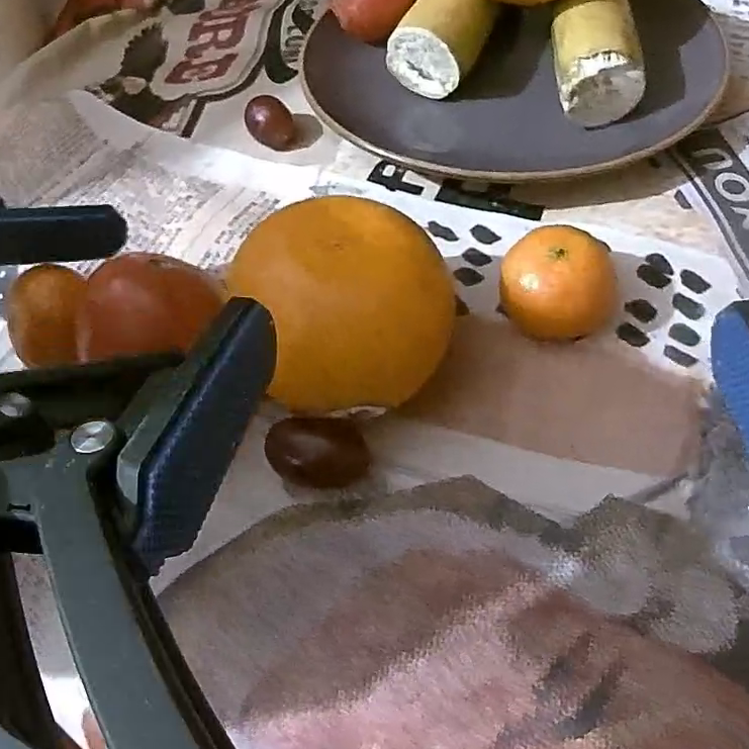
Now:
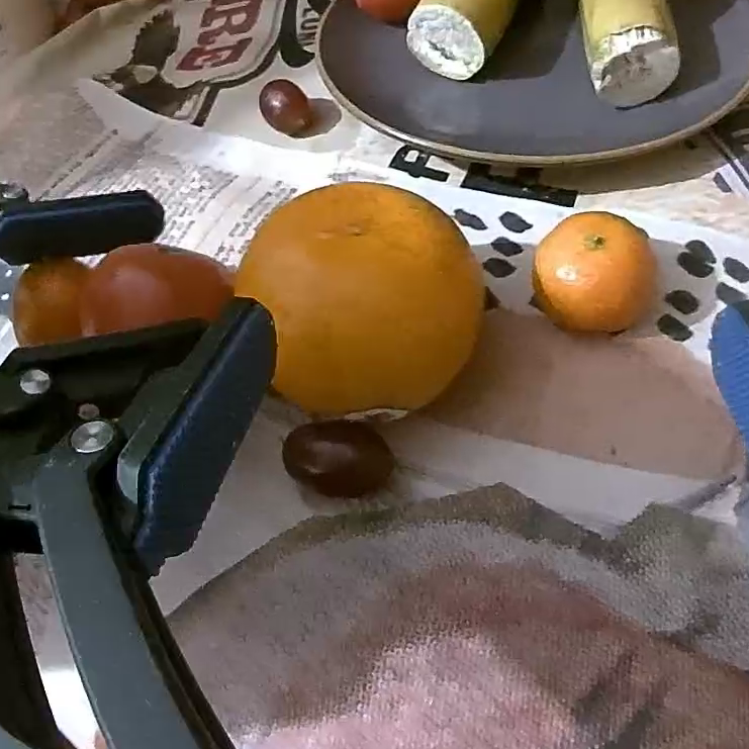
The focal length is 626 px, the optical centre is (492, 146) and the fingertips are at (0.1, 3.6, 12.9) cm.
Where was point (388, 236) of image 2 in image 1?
[370, 246]
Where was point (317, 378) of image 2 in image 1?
[306, 377]
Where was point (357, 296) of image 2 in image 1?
[343, 301]
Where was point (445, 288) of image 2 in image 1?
[422, 295]
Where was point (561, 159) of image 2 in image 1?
[530, 175]
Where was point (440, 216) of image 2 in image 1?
[415, 228]
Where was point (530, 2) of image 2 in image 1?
[505, 25]
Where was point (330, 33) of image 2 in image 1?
[313, 51]
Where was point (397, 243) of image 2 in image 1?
[379, 253]
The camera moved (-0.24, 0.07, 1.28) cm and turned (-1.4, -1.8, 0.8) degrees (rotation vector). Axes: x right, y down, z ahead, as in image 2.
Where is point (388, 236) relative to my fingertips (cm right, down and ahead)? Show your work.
Match in image 1: (370, 246)
Lens distortion: small
Without the rotation = (370, 246) rotated by (1.4, 1.8, -0.8) degrees = (392, 231)
Shift in y = 231 - 236 = -5 px, too small to triangulate
Estimated depth: about 14.3 cm
Right of the camera = (x - centre x) * depth / focal length = (388 - 492) * 14.3 / 626 = -2.4 cm
Down from the camera = (y - centre y) * depth / focal length = (236 - 146) * 14.3 / 626 = 2.1 cm
Offset = (right, down, depth) - fingertips = (-2.4, 2.1, 14.3) - (0.1, 3.6, 12.9) = (-2.5, -1.5, 1.4) cm
Between the fingers? no
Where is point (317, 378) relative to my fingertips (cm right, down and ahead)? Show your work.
Match in image 1: (306, 377)
Lens distortion: too large to triangulate
Estimated depth: about 12.7 cm
Right of the camera: about -3.8 cm
Down from the camera: about 5.1 cm
Offset = (right, down, depth) - fingertips = (-3.8, 5.1, 12.7) - (0.1, 3.6, 12.9) = (-3.9, 1.5, -0.2) cm
Between the fingers? maybe
